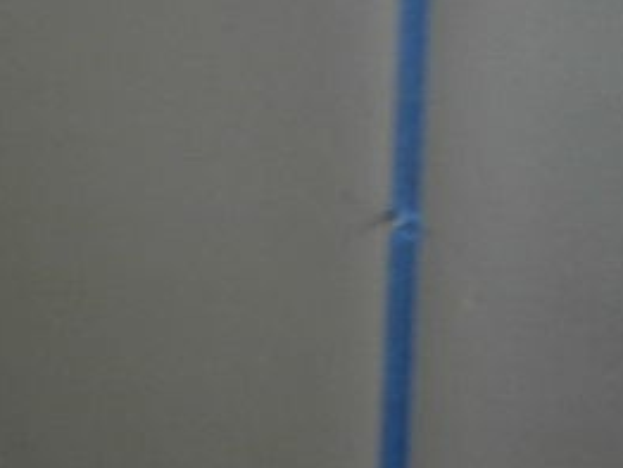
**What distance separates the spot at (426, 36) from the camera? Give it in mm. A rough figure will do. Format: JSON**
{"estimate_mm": 372}

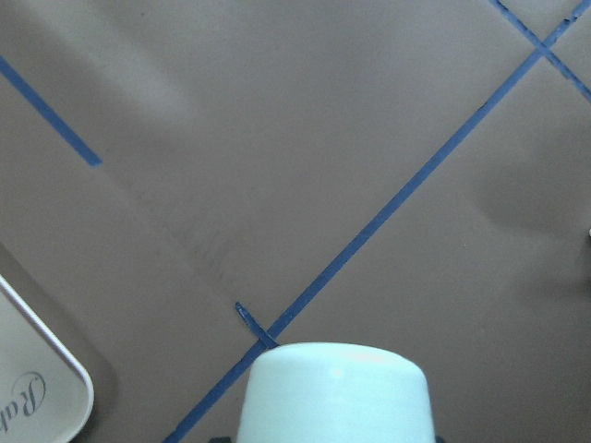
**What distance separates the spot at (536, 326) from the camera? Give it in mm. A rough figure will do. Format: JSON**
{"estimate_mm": 379}

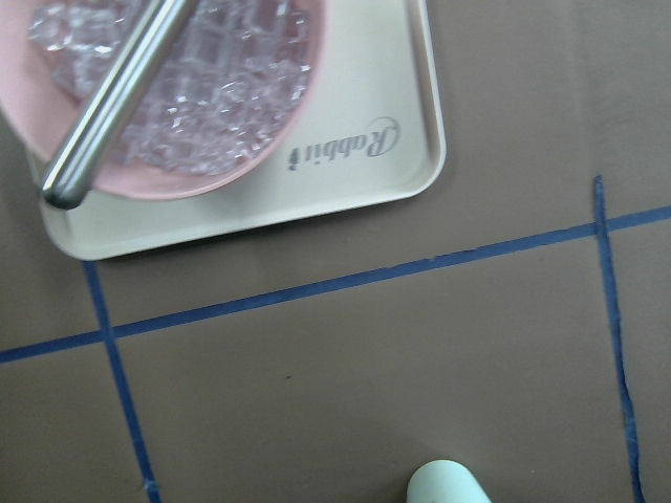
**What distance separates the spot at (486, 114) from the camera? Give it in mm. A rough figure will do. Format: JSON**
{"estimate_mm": 371}

